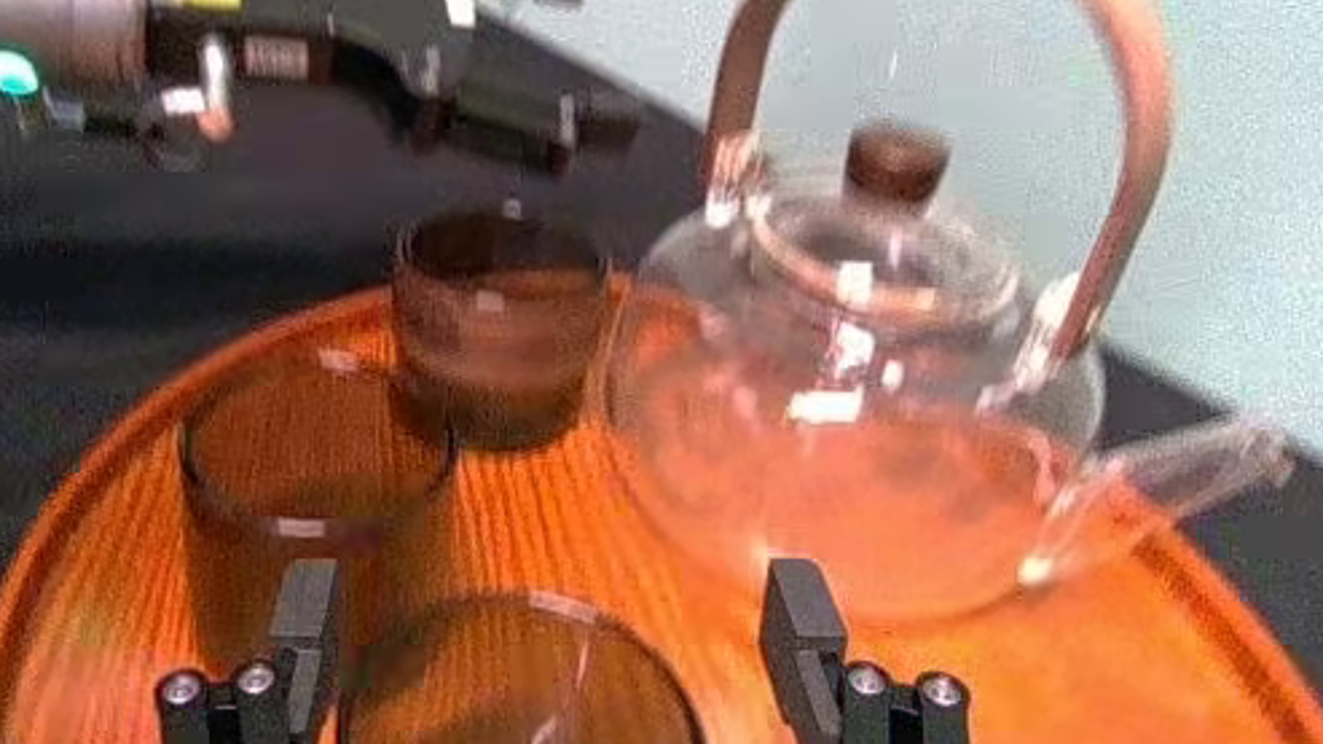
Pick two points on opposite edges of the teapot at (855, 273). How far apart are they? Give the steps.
True size ≈ 14.8 cm
Endpoints: (612, 347), (1157, 183)
Size in the image = √((1157 − 612)² + (347 − 183)²) = 569 px
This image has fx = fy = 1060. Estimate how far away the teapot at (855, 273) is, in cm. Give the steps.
Depth = focal length × true size / size in the image = 1060 × 14.8 / 569 = 27.6 cm
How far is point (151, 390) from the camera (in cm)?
36.5
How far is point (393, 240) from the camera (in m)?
0.478
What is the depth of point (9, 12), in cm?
29.2
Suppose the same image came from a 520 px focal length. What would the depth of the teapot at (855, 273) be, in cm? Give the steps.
Depth = focal length × true size / size in the image = 520 × 14.8 / 569 = 13.5 cm
